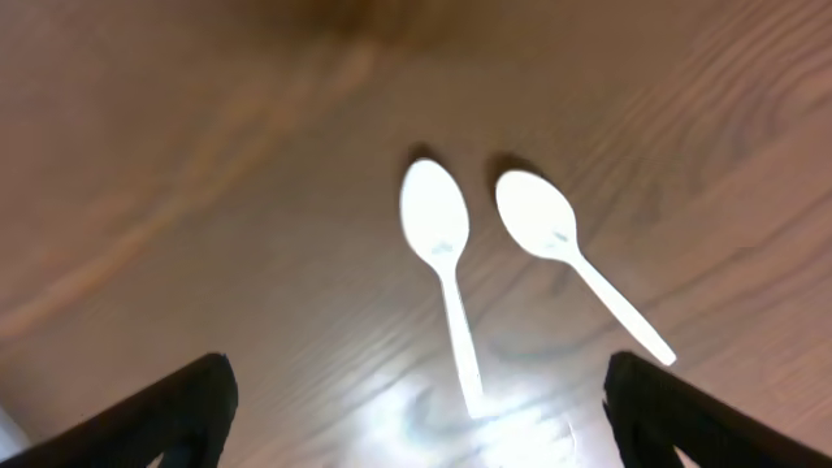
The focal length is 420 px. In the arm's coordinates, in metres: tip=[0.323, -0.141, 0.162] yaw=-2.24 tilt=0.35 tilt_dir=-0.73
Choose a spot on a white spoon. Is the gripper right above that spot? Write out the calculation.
White spoon: pixel (536, 208)
Going straight down, the gripper lands at: (407, 265)
Gap right in the image: about 0.077 m
Gap up in the image: about 0.037 m
Image right, in the arm's axes = (cos(yaw), sin(yaw)) = (cos(-2.24), sin(-2.24)) = (-0.620, -0.784)
Image up, in the arm's axes = (-sin(yaw), cos(yaw)) = (0.784, -0.620)
Move = gap right * image right + gap up * image up = 0.077 * (-0.620, -0.784) + 0.037 * (0.784, -0.620) = (-0.019, -0.083) m
Target = tip + move = (0.323, -0.141) + (-0.019, -0.083) = (0.304, -0.224) m
Length of the move = sqrt((-0.019)^2 + (-0.083)^2) = 0.085 m
Lined up (within 0.02 m)? 0.085 >= 0.02, so no
